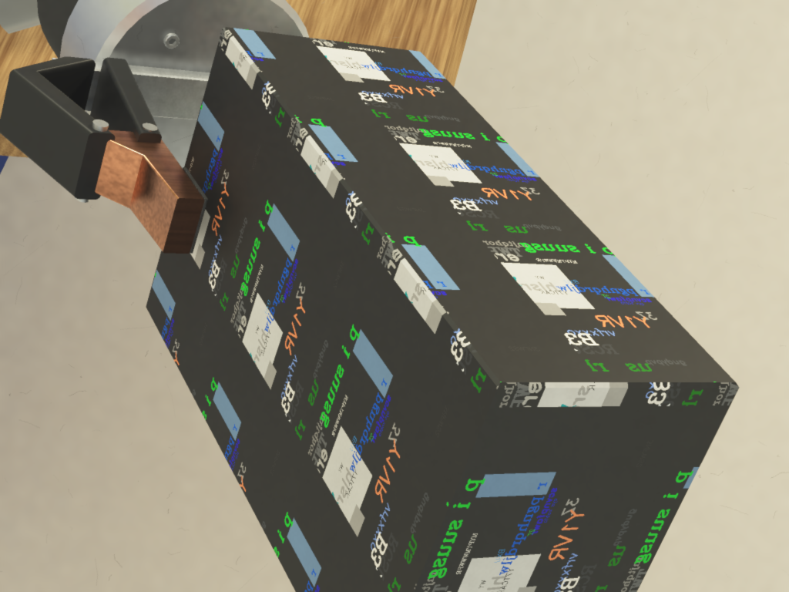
**For this image, determine the depth of the box at (420, 338). Measure in cm. Answer in a sentence.**
The camera is separated from the box at (420, 338) by 34.3 cm.

**For this image, determine the depth of point (762, 465). Measure in cm. Answer in a sentence.**
The camera is separated from point (762, 465) by 145.3 cm.

**For this image, determine the depth of point (387, 284). Measure in cm. Answer in a sentence.**
The camera is separated from point (387, 284) by 35.5 cm.

**For this image, determine the depth of point (169, 23). Measure in cm. Answer in a sentence.**
The camera is separated from point (169, 23) by 49.6 cm.

**For this image, determine the depth of point (468, 523). Measure in cm. Answer in a sentence.**
The camera is separated from point (468, 523) by 33.7 cm.

